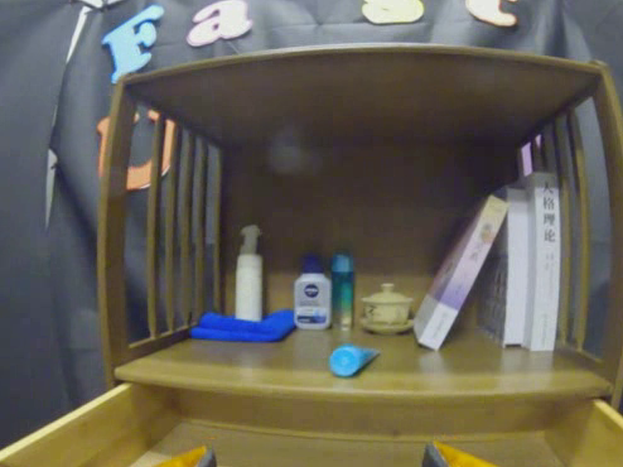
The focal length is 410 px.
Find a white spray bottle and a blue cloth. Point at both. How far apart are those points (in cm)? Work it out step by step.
White spray bottle: pixel (247, 270), depth: about 66.2 cm
Blue cloth: pixel (220, 327), depth: about 54.2 cm
Gap across the image: about 9.8 cm
Depth gap = 66.2 - 54.2 = 12.0 cm
Distance = sqrt(gap across the image^2 + depth gap^2) = sqrt(9.8^2 + 12.0^2) = 15.5 cm
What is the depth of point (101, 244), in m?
0.37
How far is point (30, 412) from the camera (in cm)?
89.7
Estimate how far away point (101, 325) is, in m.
0.37
